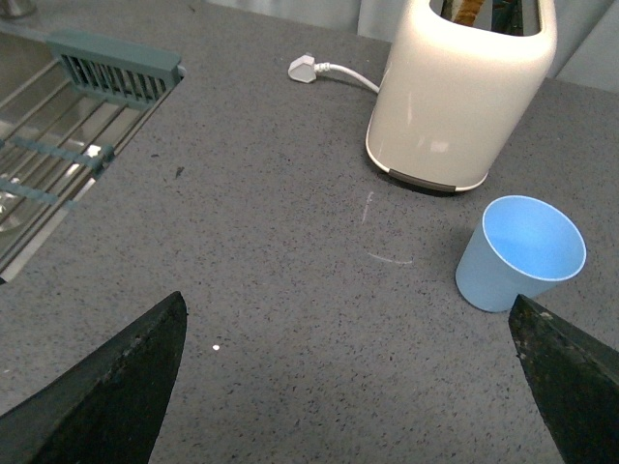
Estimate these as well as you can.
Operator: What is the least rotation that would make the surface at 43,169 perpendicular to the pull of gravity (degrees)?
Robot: Approximately 4 deg.
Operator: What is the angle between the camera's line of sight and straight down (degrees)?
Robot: Approximately 36 deg.
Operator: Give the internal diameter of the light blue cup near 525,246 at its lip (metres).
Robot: Approximately 0.07 metres.
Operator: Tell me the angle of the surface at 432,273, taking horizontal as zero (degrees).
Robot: Approximately 0 deg.
